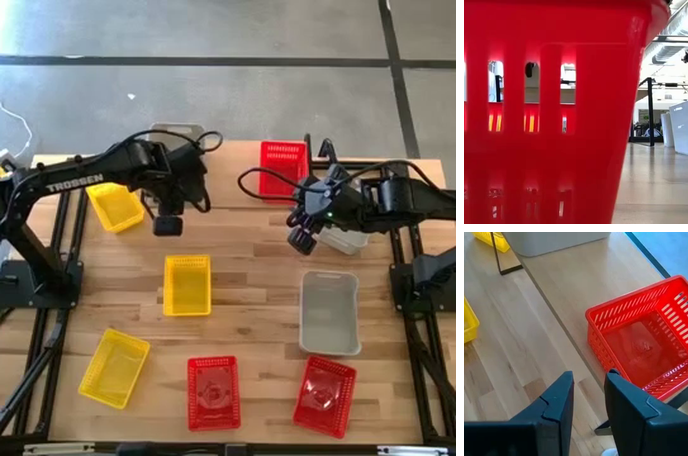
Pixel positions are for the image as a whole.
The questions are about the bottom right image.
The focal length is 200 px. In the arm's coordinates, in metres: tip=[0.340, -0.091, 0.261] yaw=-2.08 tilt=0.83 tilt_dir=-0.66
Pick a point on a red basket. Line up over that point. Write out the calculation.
Red basket: pixel (657, 334)
Spot straight below the gripper: (552, 423)
Gap right in the picture ≈ 0.137 m
Gap up in the picture ≈ 0.110 m
Picture right, in the arm's axes = (cos(yaw), sin(yaw)) = (cos(-2.08), sin(-2.08)) = (-0.487, -0.873)
Picture up, in the arm's axes = (-sin(yaw), cos(yaw)) = (0.873, -0.487)
Move = gap right * picture right + gap up * picture up = 0.137 * (-0.487, -0.873) + 0.110 * (0.873, -0.487) = (0.029, -0.173) m
Target = tip + move = (0.340, -0.091) + (0.029, -0.173) = (0.369, -0.264) m
Length of the move = sqrt(0.029^2 + (-0.173)^2) = 0.175 m
Already lined up (within 0.02 m)? 0.175 >= 0.02, so no
